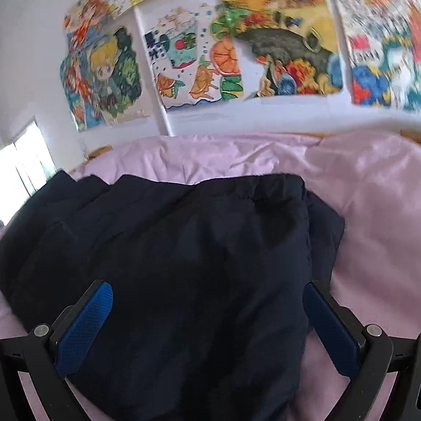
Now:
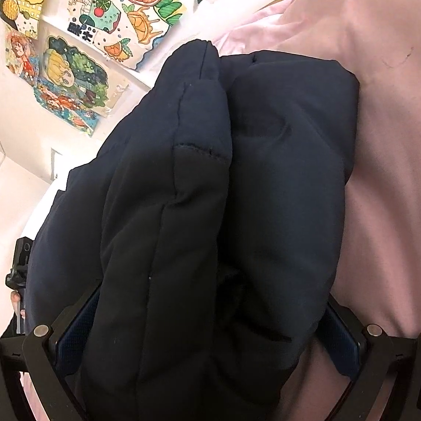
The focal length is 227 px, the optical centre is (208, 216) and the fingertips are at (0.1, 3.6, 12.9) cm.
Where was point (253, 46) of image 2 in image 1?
[287, 168]
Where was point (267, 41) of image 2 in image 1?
[298, 171]
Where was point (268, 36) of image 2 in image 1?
[300, 168]
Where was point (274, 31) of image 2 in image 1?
[305, 167]
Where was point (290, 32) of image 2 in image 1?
[315, 175]
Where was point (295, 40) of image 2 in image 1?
[319, 184]
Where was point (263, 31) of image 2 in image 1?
[297, 162]
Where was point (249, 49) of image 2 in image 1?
[282, 168]
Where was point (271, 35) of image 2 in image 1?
[302, 169]
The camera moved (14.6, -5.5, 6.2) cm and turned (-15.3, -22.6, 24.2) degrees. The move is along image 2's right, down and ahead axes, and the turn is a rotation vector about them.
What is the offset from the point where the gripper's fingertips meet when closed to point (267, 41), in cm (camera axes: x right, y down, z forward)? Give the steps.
Match in image 1: (298, 171)
Lens distortion: noticeable, but triangulation still works here
Without the rotation = (298, 171) rotated by (15.3, 22.6, -24.2) degrees = (392, 5)
Shift in x = 392 - 267 = 125 px
Pixels from centre = 392 - 208 = 184 px
Depth = (focal length · move right - pixels from centre · move ahead) / shift = (227 · 14.6 - 184 · 6.2) / 125 = (3314.2 - 1140.8) / 125 = 2173.4 / 125 = 17.4 cm
Right of the camera ≈ 6.0 cm
Down from the camera ≈ -17.8 cm
From the fingertips = (right, down, depth) - fingertips = (6.0, -17.8, 17.4) - (0.1, 3.6, 12.9) = (5.9, -21.4, 4.5) cm
Would closing now pinch that exact spot? no
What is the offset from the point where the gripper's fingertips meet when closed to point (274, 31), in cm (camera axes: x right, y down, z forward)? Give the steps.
Match in image 1: (305, 167)
Lens distortion: noticeable, but triangulation still works here
Without the rotation = (305, 167) rotated by (15.3, 22.6, -24.2) degrees = (402, -9)
Shift in x = 402 - 274 = 128 px
Pixels from centre = 402 - 208 = 194 px
Depth = (focal length · move right - pixels from centre · move ahead) / shift = (227 · 14.6 - 194 · 6.2) / 128 = (3314.2 - 1202.8) / 128 = 2111.4 / 128 = 16.5 cm
Right of the camera ≈ 6.6 cm
Down from the camera ≈ -18.7 cm
From the fingertips = (right, down, depth) - fingertips = (6.6, -18.7, 16.5) - (0.1, 3.6, 12.9) = (6.5, -22.3, 3.6) cm
Would closing now pinch that exact spot? no
